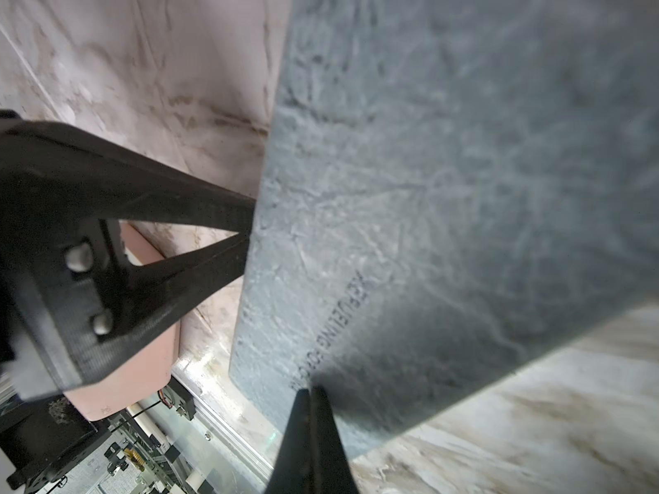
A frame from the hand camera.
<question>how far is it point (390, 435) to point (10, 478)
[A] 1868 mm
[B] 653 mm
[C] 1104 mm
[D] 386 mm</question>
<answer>D</answer>
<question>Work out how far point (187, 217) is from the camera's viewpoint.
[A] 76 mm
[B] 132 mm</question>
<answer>A</answer>
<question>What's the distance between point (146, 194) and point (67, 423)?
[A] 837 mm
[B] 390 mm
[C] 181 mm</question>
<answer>B</answer>
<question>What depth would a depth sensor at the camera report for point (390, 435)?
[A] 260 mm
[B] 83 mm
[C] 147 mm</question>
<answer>B</answer>
